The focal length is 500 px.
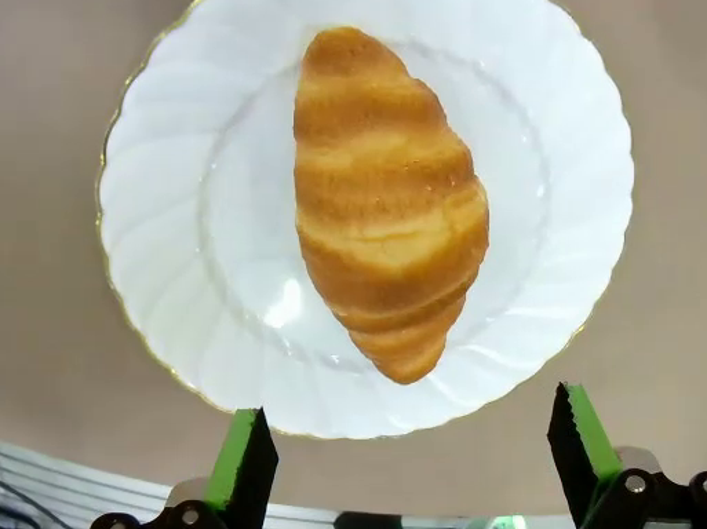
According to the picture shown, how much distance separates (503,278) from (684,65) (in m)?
0.136

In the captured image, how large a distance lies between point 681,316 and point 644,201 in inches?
3.72

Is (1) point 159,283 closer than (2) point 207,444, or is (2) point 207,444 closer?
(1) point 159,283

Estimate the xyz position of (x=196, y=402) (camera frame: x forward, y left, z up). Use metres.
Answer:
(0.241, 0.081, -0.070)

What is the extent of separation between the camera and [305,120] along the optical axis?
152 mm

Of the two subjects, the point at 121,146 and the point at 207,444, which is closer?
the point at 121,146

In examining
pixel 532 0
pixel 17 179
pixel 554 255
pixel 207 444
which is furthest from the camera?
pixel 207 444

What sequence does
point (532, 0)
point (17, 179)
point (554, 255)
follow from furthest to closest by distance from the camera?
1. point (554, 255)
2. point (17, 179)
3. point (532, 0)

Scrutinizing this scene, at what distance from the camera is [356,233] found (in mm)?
156

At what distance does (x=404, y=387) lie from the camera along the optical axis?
23.5 centimetres

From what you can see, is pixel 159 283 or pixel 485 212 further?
pixel 159 283

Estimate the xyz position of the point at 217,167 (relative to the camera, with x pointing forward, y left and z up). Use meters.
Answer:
(0.176, 0.050, 0.036)

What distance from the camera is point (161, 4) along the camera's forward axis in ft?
0.502

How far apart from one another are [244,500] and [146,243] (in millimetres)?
114

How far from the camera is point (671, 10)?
6.70 inches

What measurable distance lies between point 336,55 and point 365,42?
1.0cm

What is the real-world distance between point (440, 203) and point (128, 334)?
0.155 metres

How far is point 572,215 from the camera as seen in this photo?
20.0 cm

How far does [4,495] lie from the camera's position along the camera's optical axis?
0.412 m

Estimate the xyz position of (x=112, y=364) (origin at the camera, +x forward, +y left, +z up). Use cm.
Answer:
(22.3, 11.9, -4.9)

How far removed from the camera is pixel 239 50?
155mm

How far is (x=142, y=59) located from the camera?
161mm

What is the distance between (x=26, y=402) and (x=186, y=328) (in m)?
0.125
